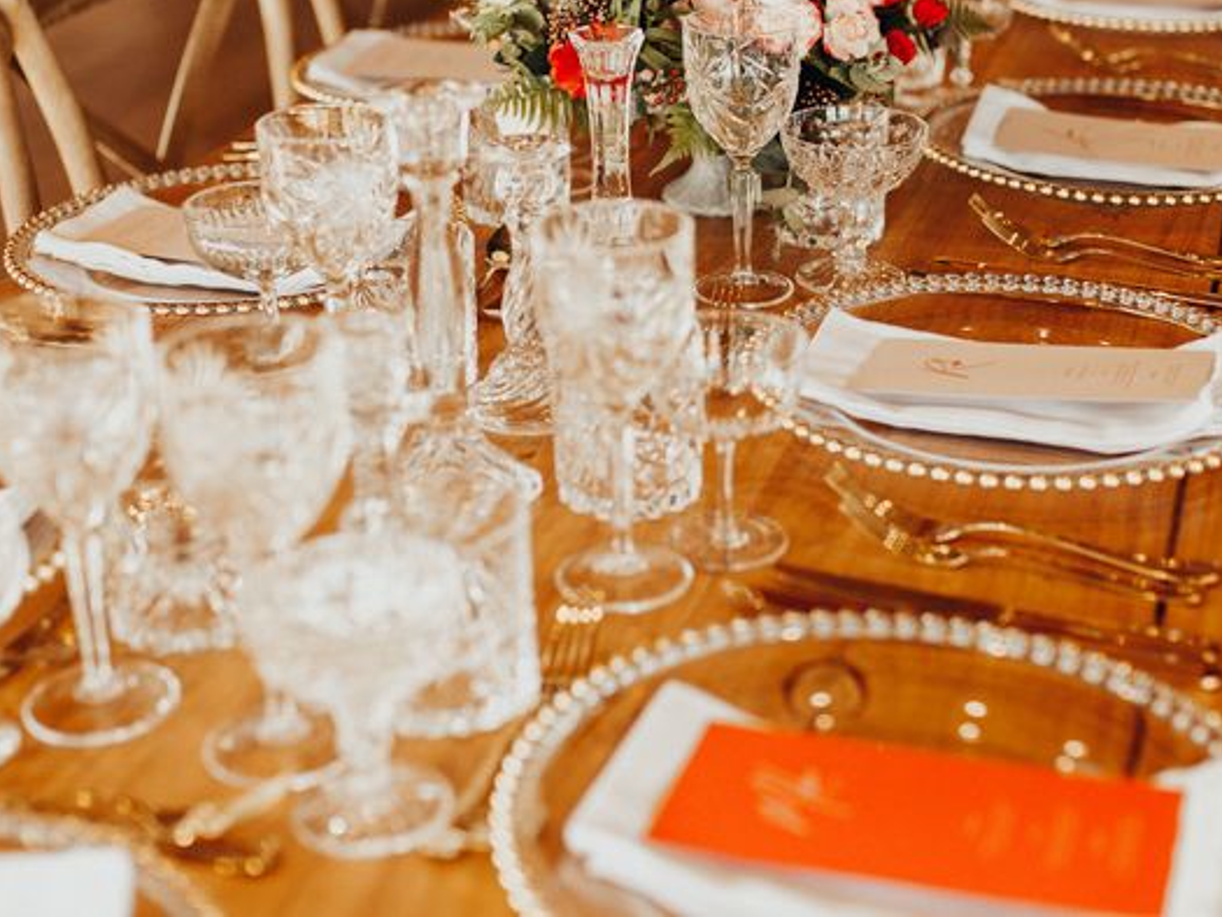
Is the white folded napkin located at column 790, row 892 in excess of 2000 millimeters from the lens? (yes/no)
no

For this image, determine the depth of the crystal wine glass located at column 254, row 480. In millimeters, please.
about 1160 millimeters

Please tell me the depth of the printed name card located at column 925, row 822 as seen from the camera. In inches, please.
about 42.9 inches

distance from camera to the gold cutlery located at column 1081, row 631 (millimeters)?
about 1236 millimeters

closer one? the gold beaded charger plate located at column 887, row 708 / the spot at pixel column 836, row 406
the gold beaded charger plate located at column 887, row 708

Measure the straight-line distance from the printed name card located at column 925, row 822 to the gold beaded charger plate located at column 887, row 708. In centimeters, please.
about 9.1 centimeters

